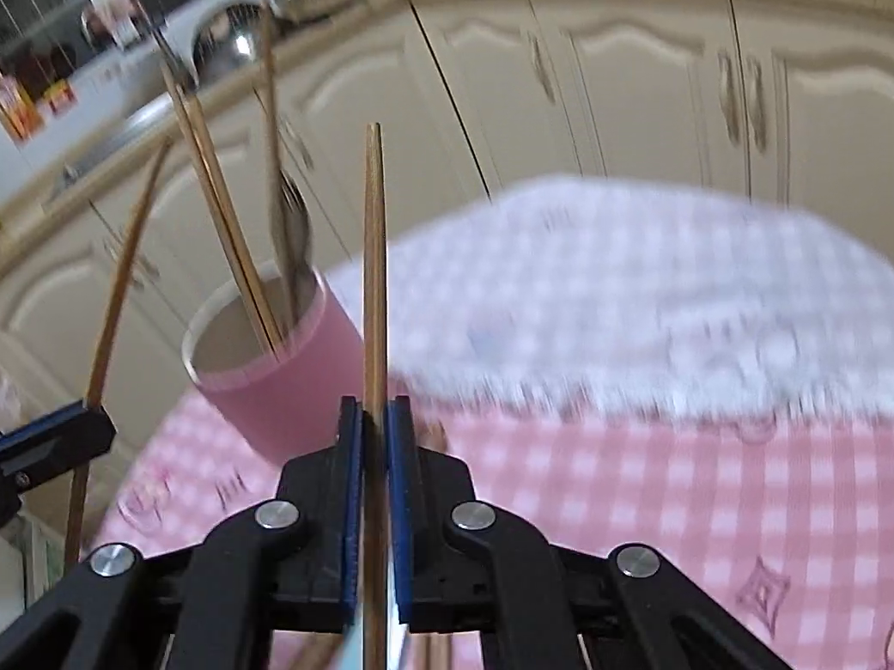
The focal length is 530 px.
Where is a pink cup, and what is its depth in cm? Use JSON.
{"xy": [277, 400], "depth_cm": 22.8}
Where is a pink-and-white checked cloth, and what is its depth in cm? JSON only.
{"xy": [716, 493], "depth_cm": 18.9}
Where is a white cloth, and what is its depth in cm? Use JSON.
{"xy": [564, 295], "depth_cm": 32.1}
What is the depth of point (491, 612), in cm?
6.6
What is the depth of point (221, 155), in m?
1.104
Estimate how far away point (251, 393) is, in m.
0.224
